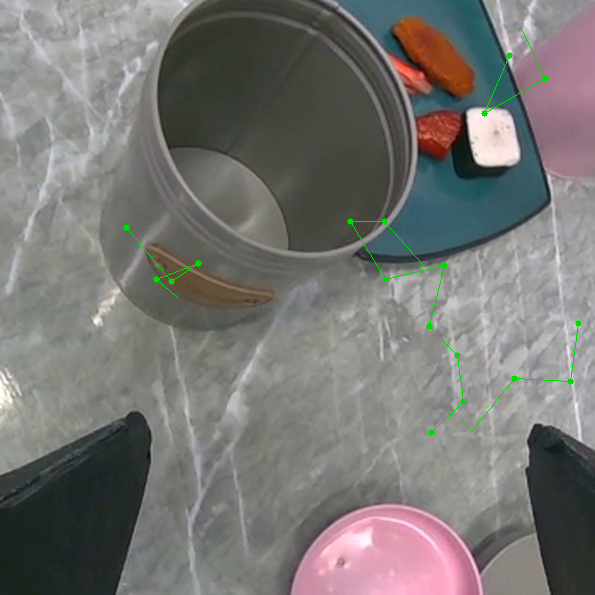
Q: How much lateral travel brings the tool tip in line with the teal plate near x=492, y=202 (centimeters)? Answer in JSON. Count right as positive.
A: {"right_cm": 9.2}
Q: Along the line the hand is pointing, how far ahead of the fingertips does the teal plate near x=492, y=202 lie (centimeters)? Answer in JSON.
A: {"answer_cm": 29.5}
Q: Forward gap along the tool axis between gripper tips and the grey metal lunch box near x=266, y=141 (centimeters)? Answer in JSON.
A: {"answer_cm": 23.1}
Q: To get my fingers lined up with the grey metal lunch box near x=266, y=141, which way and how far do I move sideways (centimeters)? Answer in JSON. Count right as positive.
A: {"right_cm": -4.8}
